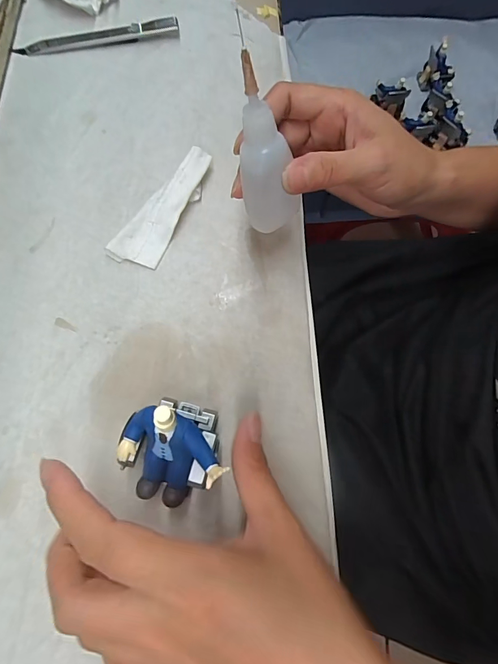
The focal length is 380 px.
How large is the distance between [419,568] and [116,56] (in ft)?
1.459

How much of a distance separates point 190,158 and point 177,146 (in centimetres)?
2.8

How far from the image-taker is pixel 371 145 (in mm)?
201

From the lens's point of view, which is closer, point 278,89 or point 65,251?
point 278,89

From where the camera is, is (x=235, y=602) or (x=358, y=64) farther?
(x=358, y=64)

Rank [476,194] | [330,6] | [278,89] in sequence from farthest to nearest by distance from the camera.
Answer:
[330,6] > [476,194] > [278,89]

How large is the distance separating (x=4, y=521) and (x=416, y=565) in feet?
0.851

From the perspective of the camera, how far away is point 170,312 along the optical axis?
239 millimetres

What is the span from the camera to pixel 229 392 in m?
0.227

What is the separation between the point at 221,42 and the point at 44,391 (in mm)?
299

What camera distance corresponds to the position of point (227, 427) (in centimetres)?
22.1

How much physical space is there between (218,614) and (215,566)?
0.014 meters

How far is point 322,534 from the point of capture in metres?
0.207

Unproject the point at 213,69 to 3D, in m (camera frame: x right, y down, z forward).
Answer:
(-0.028, -0.210, 0.293)

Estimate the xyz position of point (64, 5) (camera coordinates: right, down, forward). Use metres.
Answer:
(-0.156, -0.276, 0.306)

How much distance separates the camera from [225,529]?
206mm

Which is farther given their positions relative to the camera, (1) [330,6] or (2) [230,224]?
(1) [330,6]

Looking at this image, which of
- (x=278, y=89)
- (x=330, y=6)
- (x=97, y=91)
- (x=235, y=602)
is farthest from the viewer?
(x=330, y=6)

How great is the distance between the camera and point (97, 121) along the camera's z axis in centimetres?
28.0

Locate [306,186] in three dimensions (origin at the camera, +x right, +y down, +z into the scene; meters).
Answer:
(0.030, -0.078, 0.200)

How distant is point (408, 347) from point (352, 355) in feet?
0.152

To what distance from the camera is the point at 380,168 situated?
20.0cm

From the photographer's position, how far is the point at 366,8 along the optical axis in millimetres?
604
